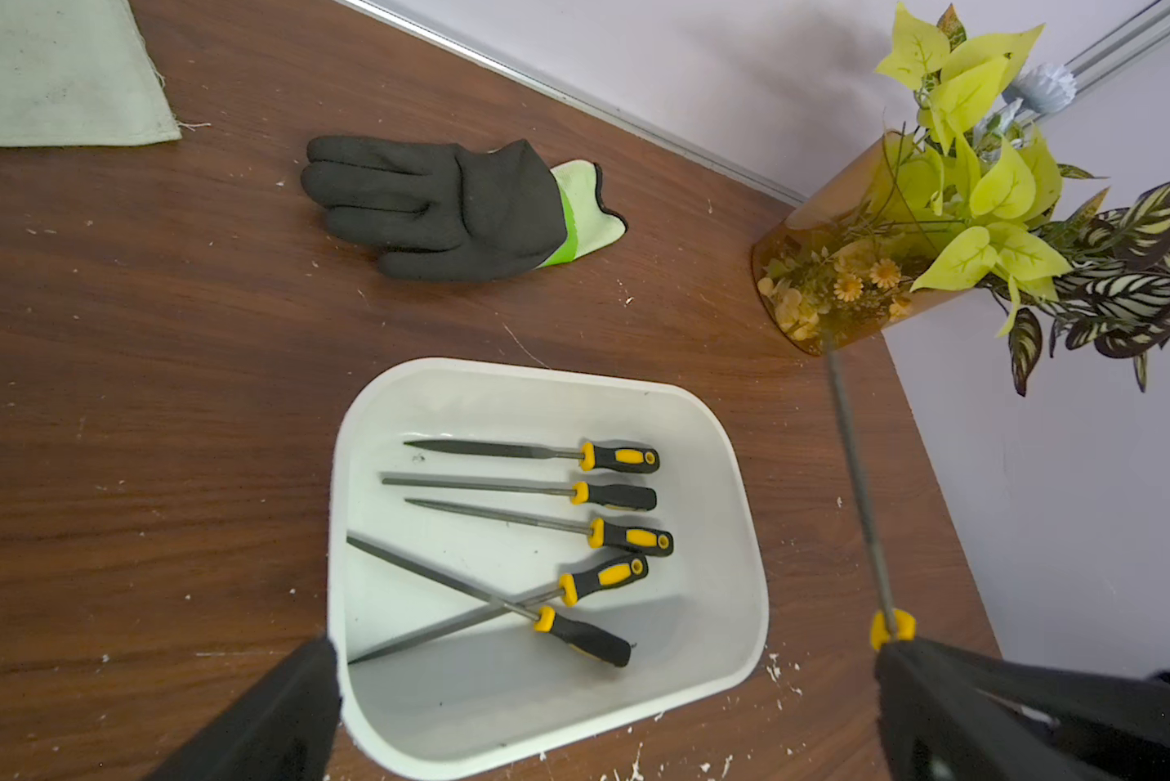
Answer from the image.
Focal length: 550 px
**Question:** The length of the black glove at column 461, row 212 is what?
**Answer:** 16.9 cm

**Question:** What's the 3D distance the white storage box at column 455, row 706 to the black glove at column 461, row 212?
**Answer:** 27.6 cm

